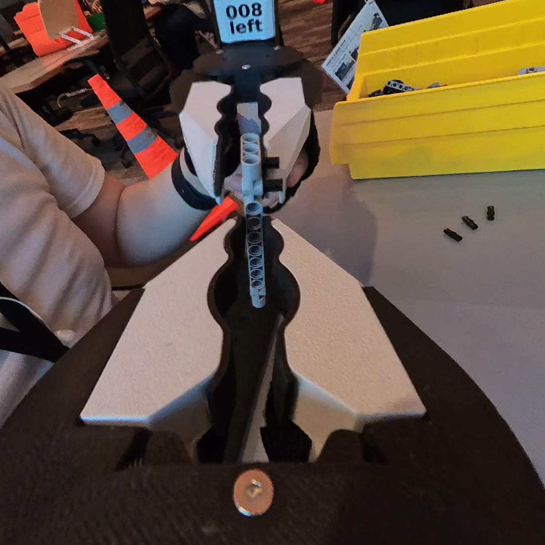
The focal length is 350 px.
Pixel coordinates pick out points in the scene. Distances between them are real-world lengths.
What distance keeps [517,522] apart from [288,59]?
0.238 metres

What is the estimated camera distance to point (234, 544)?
0.156 feet

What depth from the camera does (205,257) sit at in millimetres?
106

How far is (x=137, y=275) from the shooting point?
505 millimetres

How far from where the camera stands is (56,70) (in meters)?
1.841

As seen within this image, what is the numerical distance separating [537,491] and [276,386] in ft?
0.717

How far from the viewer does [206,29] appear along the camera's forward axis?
9.467 ft

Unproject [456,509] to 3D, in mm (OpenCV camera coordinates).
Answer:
(25, 32, 52)

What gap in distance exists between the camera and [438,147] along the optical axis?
1.156 feet

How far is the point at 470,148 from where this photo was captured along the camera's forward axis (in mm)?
344

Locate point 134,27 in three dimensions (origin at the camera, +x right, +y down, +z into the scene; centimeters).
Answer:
(-85.8, -151.7, 201.1)

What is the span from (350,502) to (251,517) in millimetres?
14

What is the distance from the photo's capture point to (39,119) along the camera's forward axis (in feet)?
1.117

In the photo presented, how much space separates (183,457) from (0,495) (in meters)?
0.028

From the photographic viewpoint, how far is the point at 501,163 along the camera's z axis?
35.1 cm

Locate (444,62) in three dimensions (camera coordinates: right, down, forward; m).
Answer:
(0.224, -0.280, 0.451)
